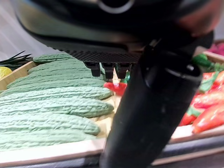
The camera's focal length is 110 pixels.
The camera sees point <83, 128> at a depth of 0.16 m.
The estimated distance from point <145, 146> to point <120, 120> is 0.02 m.
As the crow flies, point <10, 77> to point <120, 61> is 0.48 m.
